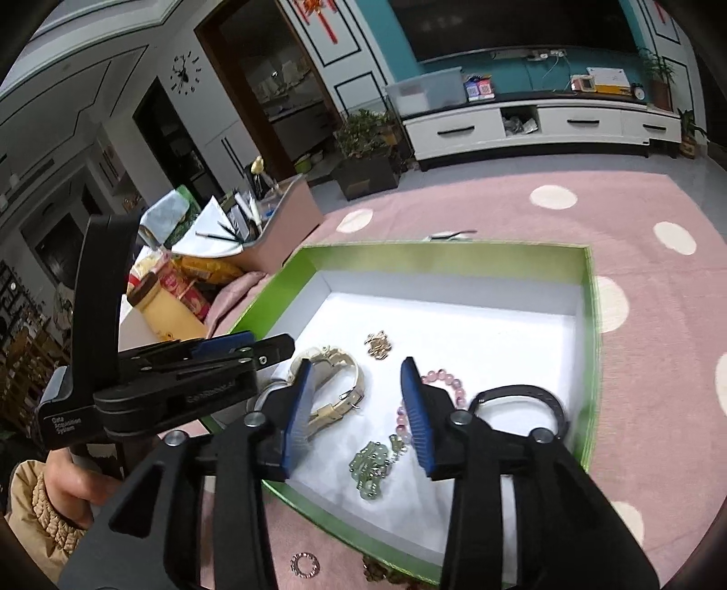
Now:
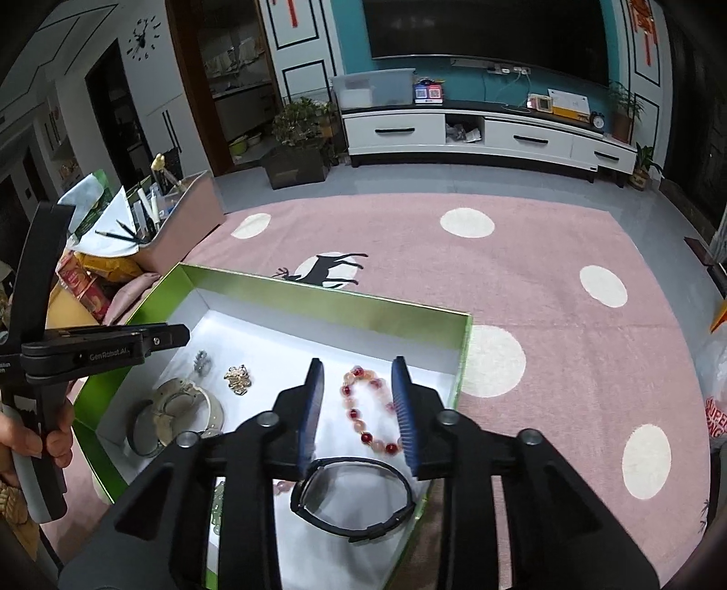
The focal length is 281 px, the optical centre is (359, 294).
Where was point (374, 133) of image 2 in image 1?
[437, 136]
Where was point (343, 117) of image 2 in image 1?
[404, 123]
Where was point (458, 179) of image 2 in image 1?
[524, 171]
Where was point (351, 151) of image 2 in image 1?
[418, 156]
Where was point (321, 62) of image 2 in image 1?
[370, 74]
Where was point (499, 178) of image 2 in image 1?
[562, 165]
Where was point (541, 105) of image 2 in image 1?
[584, 86]
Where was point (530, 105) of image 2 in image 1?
[574, 87]
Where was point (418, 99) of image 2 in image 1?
[471, 96]
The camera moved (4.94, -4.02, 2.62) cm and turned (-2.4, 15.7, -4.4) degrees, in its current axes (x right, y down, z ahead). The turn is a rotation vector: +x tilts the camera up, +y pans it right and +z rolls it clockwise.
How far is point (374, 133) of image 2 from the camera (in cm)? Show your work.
In image 1: (437, 136)
Lens distortion: too large to triangulate
Depth ≈ 146.7 cm
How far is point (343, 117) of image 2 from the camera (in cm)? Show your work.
In image 1: (404, 123)
Lens distortion: too large to triangulate
Depth ≈ 141.1 cm
